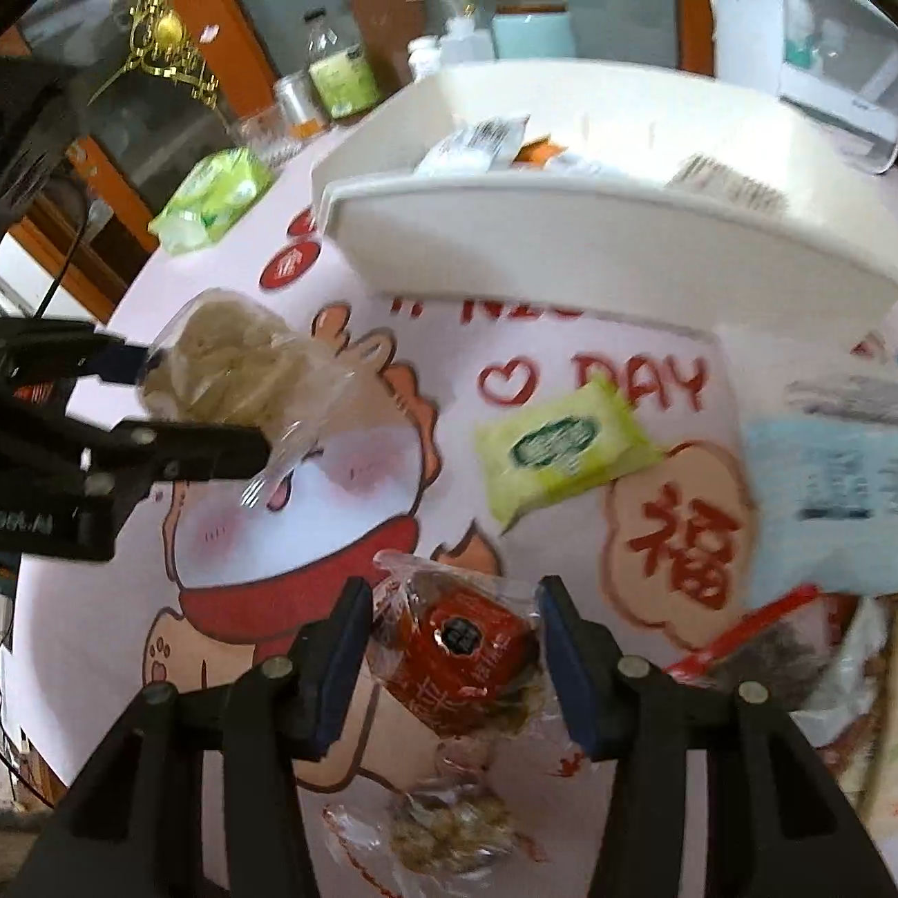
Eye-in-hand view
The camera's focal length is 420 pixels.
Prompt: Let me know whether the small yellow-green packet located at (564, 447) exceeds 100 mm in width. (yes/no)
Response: No.

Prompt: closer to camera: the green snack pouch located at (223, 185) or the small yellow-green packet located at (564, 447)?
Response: The small yellow-green packet is the nearer one.

